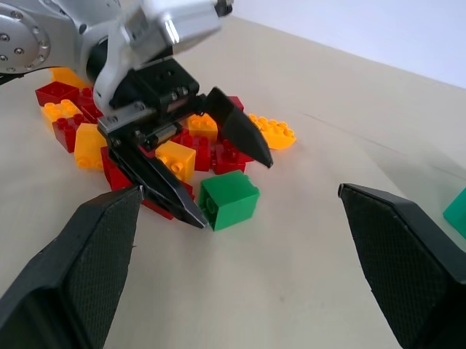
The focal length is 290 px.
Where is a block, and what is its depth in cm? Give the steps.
Pixel: (229, 200)
Edges: (219, 175), (238, 222)
Span in the image = √((238 - 219)² + (222 - 175)²) = 51 px
Physical span ≈ 4.0 cm
Depth = focal length × physical span / span in the image = 290 × 4.0 / 51 = 22.7 cm
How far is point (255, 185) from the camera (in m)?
0.266
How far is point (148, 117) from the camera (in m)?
0.182
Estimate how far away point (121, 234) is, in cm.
8.2
